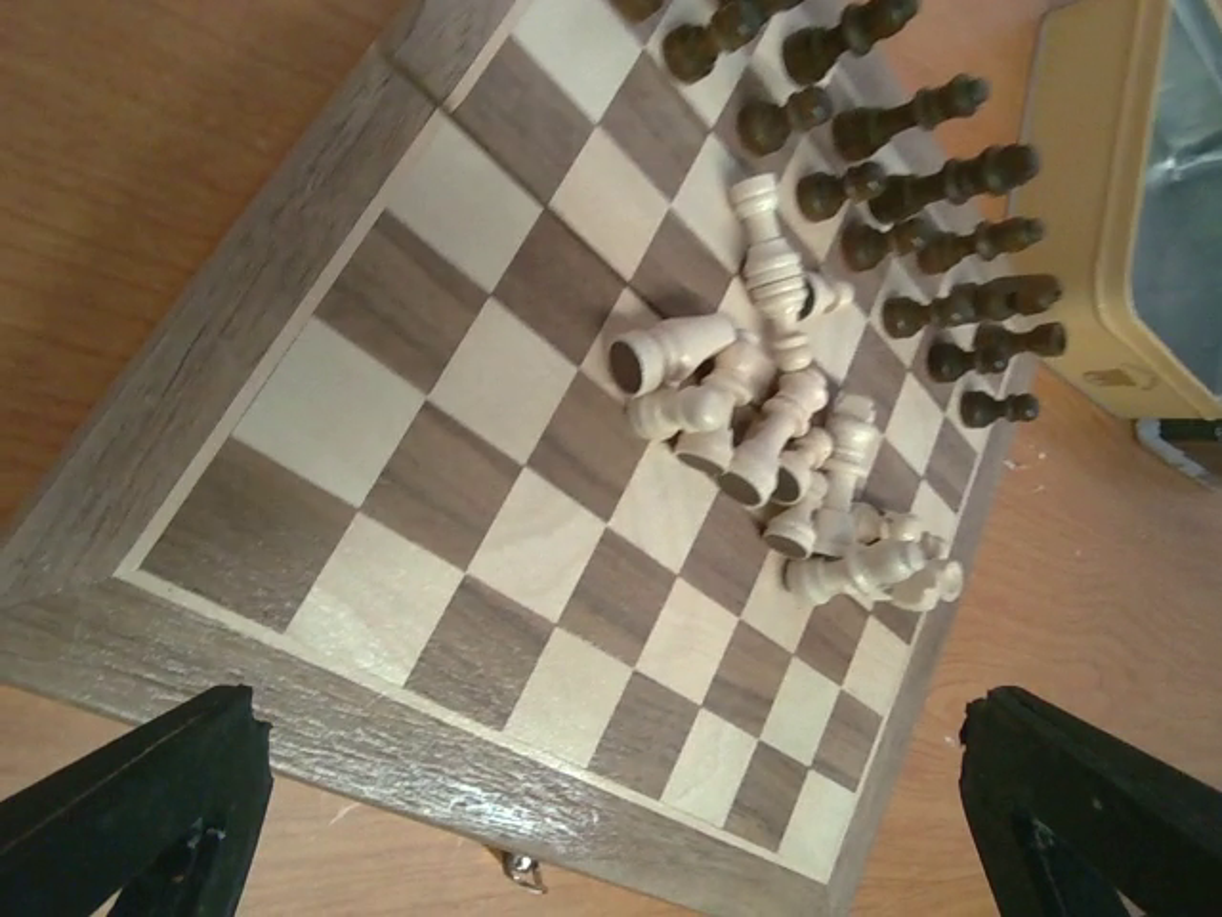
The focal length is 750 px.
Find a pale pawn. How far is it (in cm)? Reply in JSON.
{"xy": [749, 482], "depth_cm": 21.4}
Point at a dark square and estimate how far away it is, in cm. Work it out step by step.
Position in the image: (482, 654)
Opposite edges: (452, 710), (508, 599)
Apparent size = √((508 − 452)² + (710 − 599)²) = 124 px
Actual size ≈ 3.0 cm
Distance = focal length × actual size ÷ apparent size = 750 × 3.0 ÷ 124 = 18.1 cm
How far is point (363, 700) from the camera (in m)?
0.168
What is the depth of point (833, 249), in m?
0.254
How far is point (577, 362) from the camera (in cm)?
19.6
